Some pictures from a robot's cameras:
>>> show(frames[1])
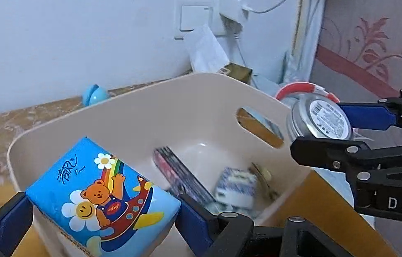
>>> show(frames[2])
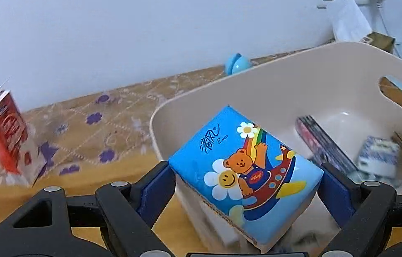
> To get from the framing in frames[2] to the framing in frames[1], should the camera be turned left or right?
Right.
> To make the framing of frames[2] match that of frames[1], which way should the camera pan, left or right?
Right.
